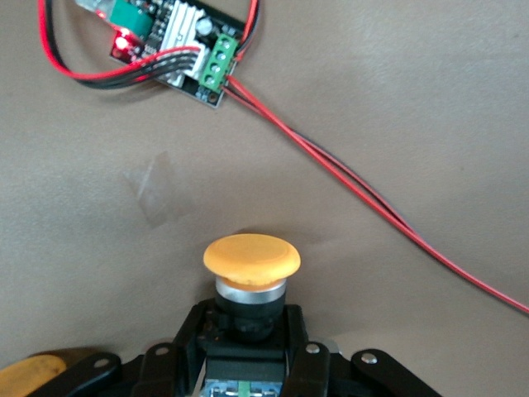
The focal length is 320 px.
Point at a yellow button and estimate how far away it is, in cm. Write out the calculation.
Position in the image: (249, 260)
Endpoints: (203, 260), (300, 260)
Apparent span = 300 - 203 = 97 px
Real span: about 3.9 cm
Distance = focal length * real span / apparent span = 320 * 3.9 / 97 = 12.9 cm
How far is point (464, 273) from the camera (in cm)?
14.9
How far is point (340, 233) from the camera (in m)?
0.15
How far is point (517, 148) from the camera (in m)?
0.14
